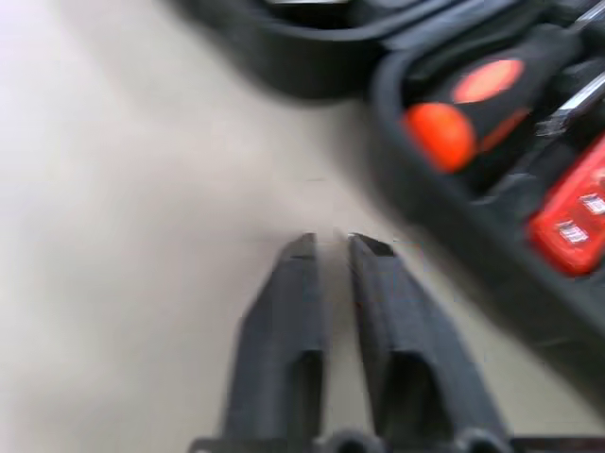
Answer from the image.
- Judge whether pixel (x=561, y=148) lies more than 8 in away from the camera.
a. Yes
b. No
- b. No
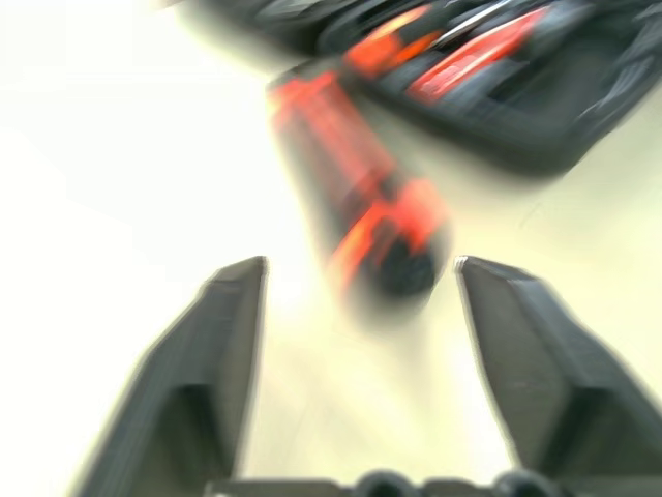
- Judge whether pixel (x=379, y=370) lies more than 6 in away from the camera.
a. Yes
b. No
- b. No
